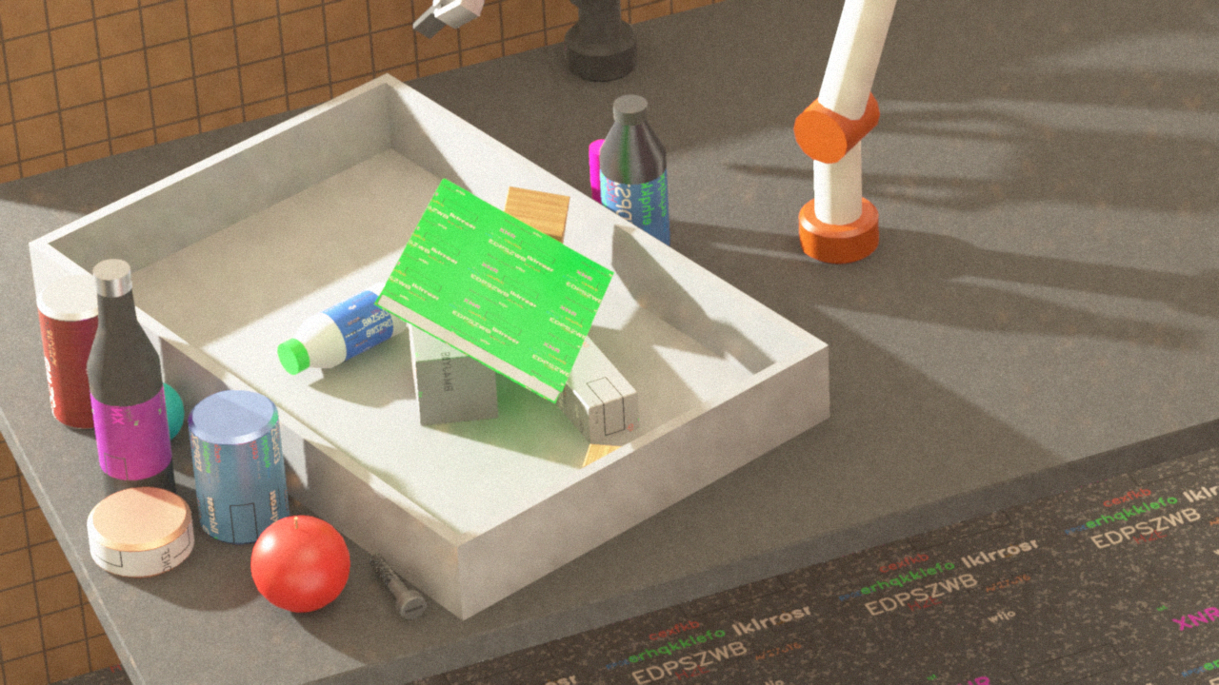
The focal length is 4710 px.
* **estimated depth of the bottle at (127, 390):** 3.84 m.
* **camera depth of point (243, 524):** 3.87 m.
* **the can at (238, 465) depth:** 3.83 m.
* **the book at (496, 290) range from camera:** 3.94 m.
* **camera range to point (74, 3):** 4.36 m.
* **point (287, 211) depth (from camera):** 4.28 m.
